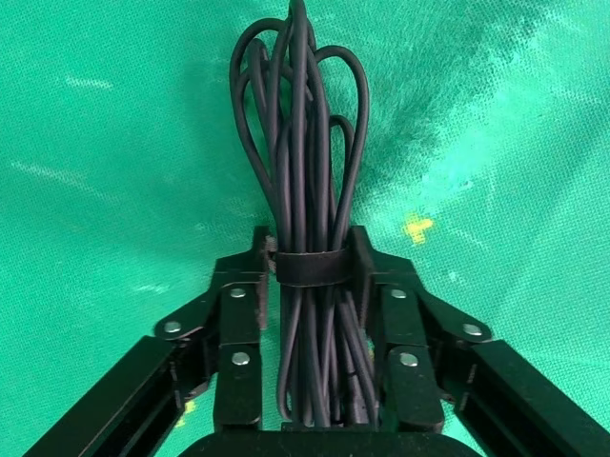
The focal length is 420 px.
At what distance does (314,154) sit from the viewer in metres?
0.148

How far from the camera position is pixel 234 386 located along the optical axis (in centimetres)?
8.6

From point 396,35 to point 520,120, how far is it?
0.189 ft

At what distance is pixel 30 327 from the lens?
6.70 inches

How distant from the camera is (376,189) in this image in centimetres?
16.5

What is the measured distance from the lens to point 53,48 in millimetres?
158

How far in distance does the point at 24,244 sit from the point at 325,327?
5.07 inches

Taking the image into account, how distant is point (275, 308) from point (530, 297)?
0.103 m

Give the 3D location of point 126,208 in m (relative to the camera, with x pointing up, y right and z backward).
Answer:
(0.008, -0.073, -0.165)

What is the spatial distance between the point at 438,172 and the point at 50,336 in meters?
0.175

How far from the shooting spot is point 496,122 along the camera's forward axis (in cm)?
16.3

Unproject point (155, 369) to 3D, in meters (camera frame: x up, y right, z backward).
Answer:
(-0.032, -0.034, -0.091)

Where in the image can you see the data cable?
[299, 144]

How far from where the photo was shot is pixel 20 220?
16.5 centimetres

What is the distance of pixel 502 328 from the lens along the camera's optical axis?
172 mm
